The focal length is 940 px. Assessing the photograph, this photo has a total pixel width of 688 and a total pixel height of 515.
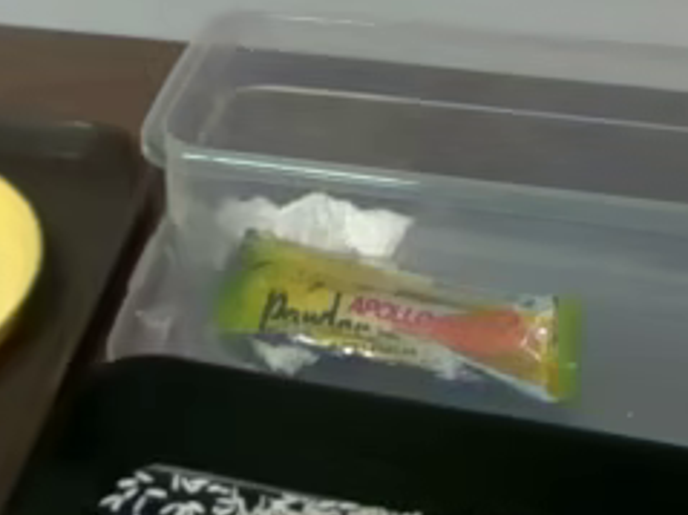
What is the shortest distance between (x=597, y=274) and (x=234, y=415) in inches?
7.21

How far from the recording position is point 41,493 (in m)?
0.279

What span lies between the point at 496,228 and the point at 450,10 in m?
0.246

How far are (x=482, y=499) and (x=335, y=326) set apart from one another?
0.081 m

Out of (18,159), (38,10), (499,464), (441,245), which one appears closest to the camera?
(499,464)

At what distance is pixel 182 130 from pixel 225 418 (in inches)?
4.11

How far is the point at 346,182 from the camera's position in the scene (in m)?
0.332

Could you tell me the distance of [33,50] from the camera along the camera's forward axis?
580 mm

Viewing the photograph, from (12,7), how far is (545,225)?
404 mm

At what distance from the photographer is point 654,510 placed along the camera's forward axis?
293mm

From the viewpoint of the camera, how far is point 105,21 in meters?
0.604

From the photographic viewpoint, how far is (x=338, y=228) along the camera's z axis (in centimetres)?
35.1

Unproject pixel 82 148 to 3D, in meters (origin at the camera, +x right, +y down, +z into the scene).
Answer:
(-0.135, -0.056, 0.466)

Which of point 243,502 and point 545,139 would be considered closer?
point 243,502

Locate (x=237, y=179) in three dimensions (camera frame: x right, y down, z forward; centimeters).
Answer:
(-3.7, -2.7, 32.0)

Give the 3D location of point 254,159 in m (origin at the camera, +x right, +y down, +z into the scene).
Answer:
(-0.031, -0.034, 0.319)

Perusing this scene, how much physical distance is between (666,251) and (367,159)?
13.3cm

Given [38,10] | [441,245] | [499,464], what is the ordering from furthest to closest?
[38,10] > [441,245] > [499,464]

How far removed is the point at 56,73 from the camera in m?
0.553

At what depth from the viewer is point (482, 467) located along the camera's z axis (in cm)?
29.7

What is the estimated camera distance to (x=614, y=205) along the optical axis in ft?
1.214

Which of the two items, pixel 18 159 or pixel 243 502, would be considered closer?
pixel 243 502
